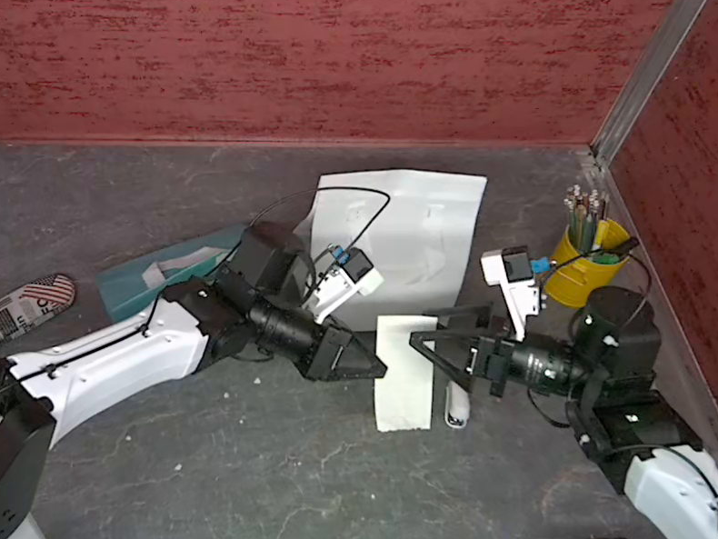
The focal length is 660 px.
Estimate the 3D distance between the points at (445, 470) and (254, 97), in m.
0.676
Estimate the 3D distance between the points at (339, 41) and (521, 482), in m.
0.701
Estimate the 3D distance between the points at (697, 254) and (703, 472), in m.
0.593
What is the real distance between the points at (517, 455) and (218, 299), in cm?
50.9
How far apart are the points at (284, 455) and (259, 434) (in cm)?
4.6
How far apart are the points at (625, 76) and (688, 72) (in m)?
0.115
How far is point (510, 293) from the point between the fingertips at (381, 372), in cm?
17.2
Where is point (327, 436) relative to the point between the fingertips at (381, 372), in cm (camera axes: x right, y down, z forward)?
-4.7, 12.3, 14.3
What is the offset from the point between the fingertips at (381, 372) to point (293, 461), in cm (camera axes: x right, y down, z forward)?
-9.5, 14.8, 12.1
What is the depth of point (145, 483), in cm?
85.3
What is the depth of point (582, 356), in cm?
63.8
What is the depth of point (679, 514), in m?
0.525
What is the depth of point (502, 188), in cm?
118.9
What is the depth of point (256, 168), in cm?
119.9
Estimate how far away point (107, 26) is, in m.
1.063
